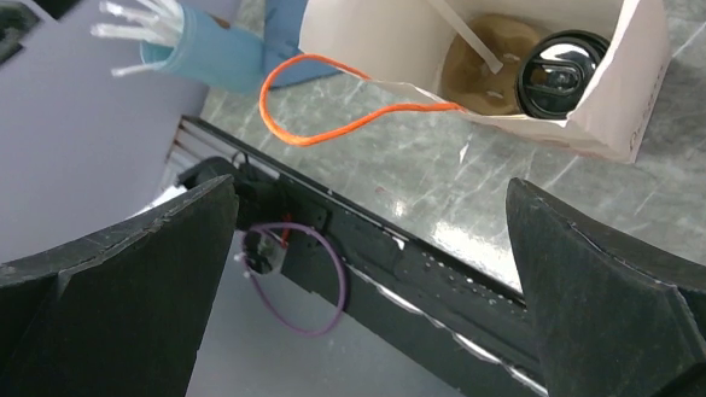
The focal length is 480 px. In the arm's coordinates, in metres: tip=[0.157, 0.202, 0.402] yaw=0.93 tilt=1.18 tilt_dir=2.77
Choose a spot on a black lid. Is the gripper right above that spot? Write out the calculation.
Black lid: pixel (558, 71)
Going straight down, the gripper lands at: (604, 224)
Error right in the picture ≈ -0.003 m
Error up in the picture ≈ 0.121 m
Picture right, in the arm's axes = (cos(yaw), sin(yaw)) = (cos(0.93), sin(0.93)) = (0.598, 0.802)
Picture up, in the arm's axes = (-sin(yaw), cos(yaw)) = (-0.802, 0.598)
Move = error right × picture right + error up × picture up = -0.003 × (0.598, 0.802) + 0.121 × (-0.802, 0.598) = (-0.099, 0.070) m
New position = tip + move = (0.157, 0.202) + (-0.099, 0.070) = (0.058, 0.272) m
Distance to move = √((-0.099)² + 0.070²) = 0.121 m
Lined up (within 0.02 m)? 0.121 ≥ 0.02, so no
